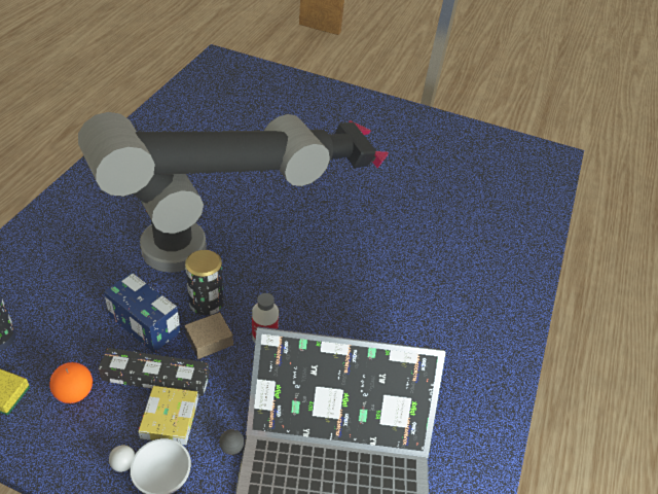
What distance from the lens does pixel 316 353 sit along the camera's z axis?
1037 millimetres

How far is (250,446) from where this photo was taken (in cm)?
105.2

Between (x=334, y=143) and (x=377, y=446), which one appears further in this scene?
(x=334, y=143)

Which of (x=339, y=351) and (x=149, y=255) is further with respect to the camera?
(x=149, y=255)

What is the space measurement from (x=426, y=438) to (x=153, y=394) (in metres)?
0.460

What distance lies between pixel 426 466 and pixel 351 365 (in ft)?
0.681

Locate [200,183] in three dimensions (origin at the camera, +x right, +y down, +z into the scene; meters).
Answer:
(-0.301, -0.149, 1.514)

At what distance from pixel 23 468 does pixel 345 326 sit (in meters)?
0.605

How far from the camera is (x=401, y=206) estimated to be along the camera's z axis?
1520mm

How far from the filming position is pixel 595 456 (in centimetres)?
185.7

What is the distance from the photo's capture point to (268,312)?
1148 millimetres

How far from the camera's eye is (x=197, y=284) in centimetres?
117.6

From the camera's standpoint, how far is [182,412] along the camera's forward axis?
106.8cm

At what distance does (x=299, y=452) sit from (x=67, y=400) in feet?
1.292

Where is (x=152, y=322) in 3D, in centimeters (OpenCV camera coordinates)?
(-31.0, 13.3, 112.7)

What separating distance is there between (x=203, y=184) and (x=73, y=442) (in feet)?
2.203

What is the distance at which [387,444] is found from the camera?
1.064m

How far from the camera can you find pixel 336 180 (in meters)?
1.565

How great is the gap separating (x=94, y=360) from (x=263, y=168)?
18.86 inches

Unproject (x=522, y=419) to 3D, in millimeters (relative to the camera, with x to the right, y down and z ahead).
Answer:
(342, 304, 1149)
